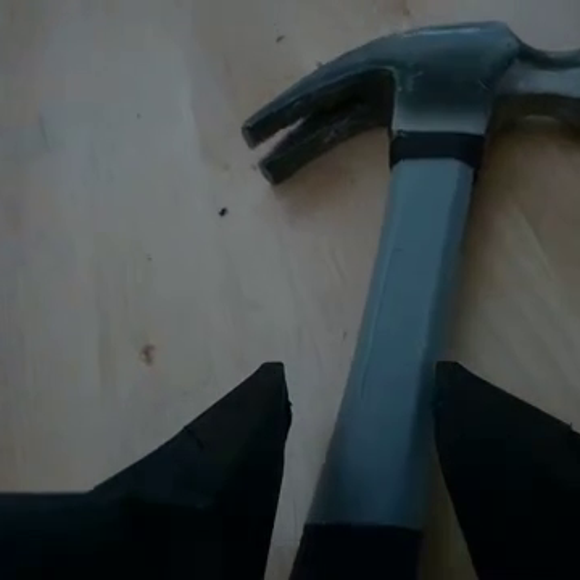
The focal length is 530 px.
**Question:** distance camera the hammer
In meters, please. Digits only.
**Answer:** 0.141

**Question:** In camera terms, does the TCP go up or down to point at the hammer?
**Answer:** up

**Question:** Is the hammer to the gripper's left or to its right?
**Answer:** right

